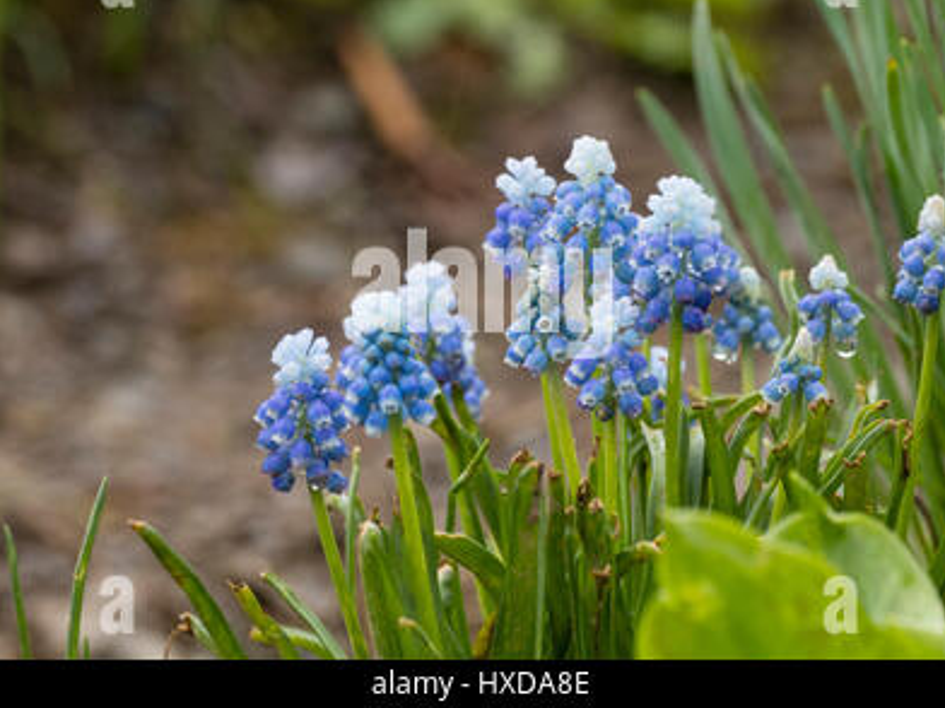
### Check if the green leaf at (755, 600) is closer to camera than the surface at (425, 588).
yes

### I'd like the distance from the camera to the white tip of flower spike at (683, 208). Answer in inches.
Close to 19.8 in.

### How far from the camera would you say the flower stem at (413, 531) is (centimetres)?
The camera is 52.2 cm from the flower stem at (413, 531).

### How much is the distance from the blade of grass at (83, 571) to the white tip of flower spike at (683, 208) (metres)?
They're about 0.177 m apart.

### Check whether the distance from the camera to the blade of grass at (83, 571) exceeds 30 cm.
yes

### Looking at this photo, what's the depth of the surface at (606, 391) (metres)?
Roughly 0.518 m from the viewpoint.

